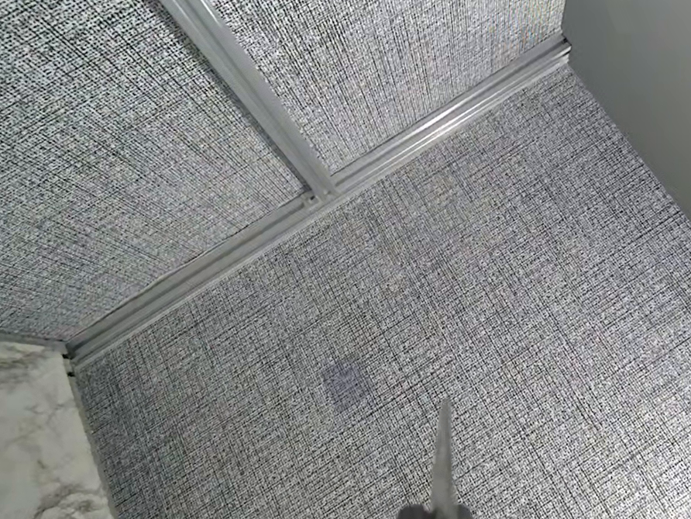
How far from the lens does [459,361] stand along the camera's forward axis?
30.29 inches

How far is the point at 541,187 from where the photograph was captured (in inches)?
31.25

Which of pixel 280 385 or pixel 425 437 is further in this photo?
pixel 280 385

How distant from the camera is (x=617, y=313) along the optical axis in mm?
729

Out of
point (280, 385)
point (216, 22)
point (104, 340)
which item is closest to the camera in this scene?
point (216, 22)

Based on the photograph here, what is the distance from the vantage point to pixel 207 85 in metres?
0.61

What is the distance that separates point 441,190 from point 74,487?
0.64m

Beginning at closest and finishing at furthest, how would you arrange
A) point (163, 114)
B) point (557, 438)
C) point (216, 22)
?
point (216, 22)
point (163, 114)
point (557, 438)

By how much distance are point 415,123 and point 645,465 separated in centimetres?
58.9

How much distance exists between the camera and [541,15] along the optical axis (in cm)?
77.9

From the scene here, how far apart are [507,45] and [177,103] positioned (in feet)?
1.68

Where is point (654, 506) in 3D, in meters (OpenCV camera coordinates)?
(0.426, 0.317, 0.669)

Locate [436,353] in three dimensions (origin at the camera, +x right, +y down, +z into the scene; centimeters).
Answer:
(14.3, 13.2, 78.0)

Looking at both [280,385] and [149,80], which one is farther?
[280,385]

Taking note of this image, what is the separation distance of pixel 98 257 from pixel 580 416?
0.70m

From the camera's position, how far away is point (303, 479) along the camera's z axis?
78.7 centimetres

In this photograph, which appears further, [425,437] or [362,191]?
[362,191]

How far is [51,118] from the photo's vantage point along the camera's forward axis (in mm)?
555

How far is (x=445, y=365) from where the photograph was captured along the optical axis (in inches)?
30.44

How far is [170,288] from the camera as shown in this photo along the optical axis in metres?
0.87

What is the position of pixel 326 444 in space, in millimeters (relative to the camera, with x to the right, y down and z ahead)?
(-20, 253, 790)

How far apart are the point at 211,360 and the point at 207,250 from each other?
0.526 ft

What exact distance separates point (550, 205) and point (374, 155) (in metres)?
0.29
